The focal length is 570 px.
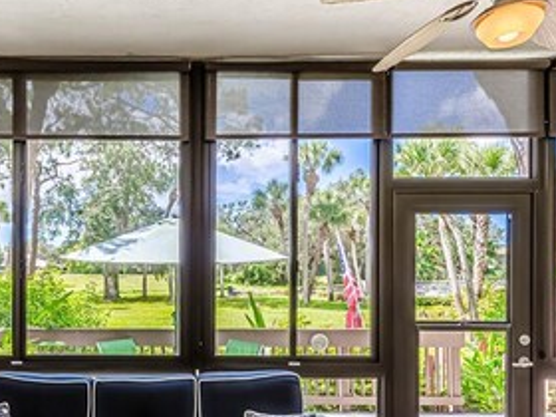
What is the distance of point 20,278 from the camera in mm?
3346

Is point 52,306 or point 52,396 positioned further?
point 52,306

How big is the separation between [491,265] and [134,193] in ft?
7.56

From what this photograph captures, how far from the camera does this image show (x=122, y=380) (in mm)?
2923

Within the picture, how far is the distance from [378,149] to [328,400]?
64.0 inches

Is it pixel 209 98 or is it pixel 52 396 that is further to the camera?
pixel 209 98

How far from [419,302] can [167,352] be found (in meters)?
1.63

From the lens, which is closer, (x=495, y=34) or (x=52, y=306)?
(x=495, y=34)

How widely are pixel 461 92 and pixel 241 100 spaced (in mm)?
1339

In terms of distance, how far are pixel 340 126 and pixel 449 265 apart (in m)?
1.13

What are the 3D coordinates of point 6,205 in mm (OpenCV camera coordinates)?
(-1712, -29, 3388)

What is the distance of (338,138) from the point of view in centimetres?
377

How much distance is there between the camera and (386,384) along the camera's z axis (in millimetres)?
3701

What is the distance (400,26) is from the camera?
3459mm

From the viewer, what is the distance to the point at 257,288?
12.0ft

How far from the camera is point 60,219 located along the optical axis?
3.45 m

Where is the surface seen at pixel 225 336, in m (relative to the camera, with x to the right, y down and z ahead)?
(-0.34, 0.82, 3.58)

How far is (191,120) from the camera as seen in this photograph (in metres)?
3.63

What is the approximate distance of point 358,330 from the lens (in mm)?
3750

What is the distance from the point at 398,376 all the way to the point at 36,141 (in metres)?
2.72

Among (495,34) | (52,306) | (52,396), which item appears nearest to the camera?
(495,34)

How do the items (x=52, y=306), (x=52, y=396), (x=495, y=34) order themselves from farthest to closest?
(x=52, y=306)
(x=52, y=396)
(x=495, y=34)

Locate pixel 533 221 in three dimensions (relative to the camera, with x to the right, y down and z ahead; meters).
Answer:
(1.54, 0.11, 3.98)
